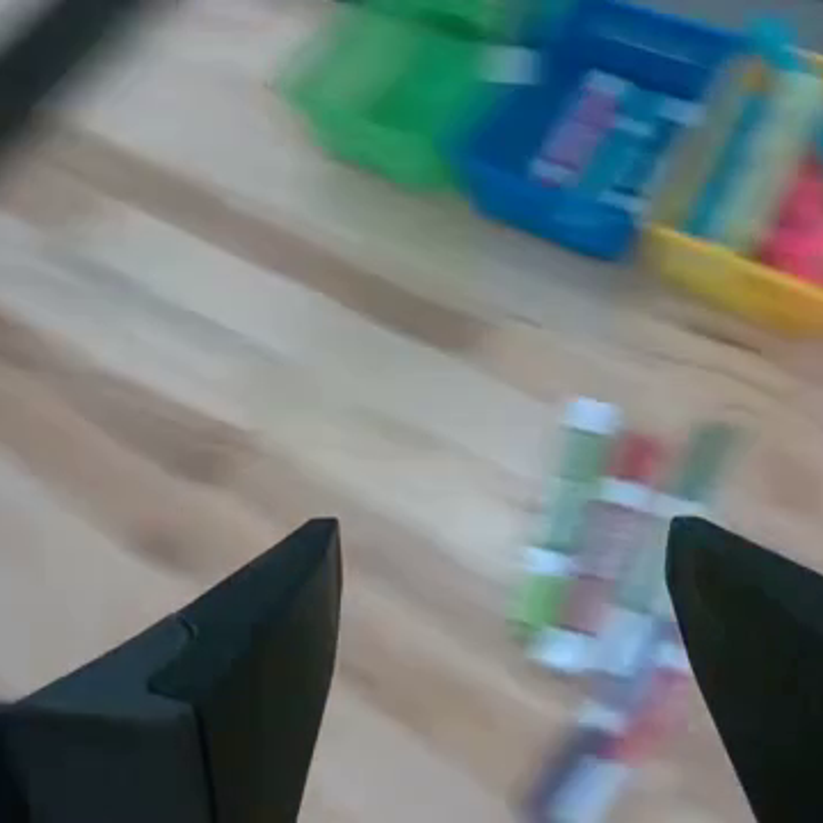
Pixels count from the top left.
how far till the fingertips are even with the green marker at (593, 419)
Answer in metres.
approx. 0.267 metres
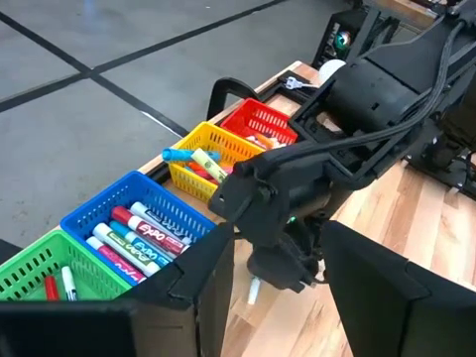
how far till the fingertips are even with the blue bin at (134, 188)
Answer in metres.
approx. 0.290 metres
